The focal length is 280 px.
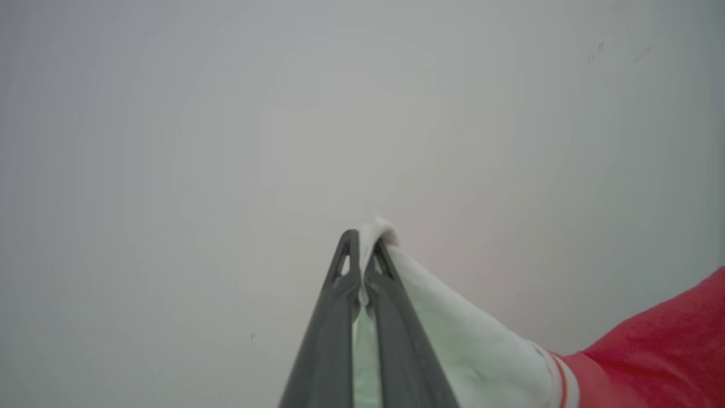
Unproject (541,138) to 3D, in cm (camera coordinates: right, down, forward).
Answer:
(30.2, -13.2, 46.1)

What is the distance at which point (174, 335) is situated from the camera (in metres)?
0.38

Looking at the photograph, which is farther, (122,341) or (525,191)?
(525,191)

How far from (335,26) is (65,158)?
40.5 cm

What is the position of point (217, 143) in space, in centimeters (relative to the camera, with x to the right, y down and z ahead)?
(-19.9, -10.0, 37.6)

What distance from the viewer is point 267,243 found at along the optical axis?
0.40 m

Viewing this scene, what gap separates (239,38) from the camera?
1.205 ft

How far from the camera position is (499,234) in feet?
1.54

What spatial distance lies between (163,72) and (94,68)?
88mm

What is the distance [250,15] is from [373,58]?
0.586 feet

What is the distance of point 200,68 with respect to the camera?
1.184 ft

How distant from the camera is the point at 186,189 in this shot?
1.223 feet

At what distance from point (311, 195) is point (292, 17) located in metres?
0.25

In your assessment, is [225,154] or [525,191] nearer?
[225,154]

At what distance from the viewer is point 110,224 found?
355mm

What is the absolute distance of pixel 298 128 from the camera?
0.39 meters
